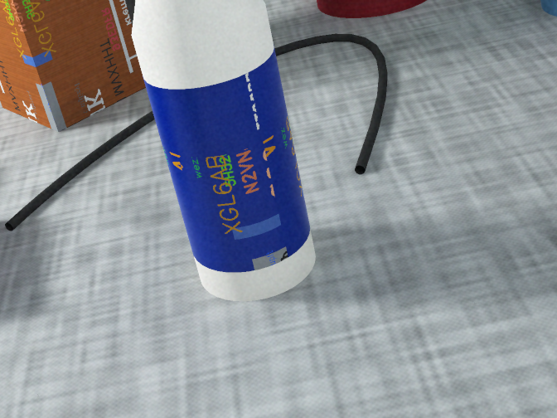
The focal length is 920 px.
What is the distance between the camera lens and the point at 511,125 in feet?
1.530

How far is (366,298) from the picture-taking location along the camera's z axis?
36.8 cm

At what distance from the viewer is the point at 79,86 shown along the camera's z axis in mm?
566

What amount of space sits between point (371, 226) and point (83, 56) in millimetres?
243

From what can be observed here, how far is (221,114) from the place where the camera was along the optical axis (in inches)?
13.26

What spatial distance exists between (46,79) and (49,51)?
0.017 metres

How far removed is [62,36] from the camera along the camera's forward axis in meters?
0.548

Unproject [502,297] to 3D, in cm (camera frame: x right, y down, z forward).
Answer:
(8.6, 3.4, 35.4)

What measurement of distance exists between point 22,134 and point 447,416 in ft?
1.189

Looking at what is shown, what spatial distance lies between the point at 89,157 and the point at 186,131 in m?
0.188

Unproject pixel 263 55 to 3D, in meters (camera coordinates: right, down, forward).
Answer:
(-0.006, -0.056, 0.338)

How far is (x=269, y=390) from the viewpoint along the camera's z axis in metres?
0.333

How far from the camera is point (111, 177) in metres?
0.500

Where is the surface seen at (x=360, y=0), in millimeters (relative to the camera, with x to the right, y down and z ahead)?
(56, -142, 627)

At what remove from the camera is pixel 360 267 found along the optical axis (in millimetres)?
387

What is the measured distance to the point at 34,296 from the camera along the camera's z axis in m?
0.414
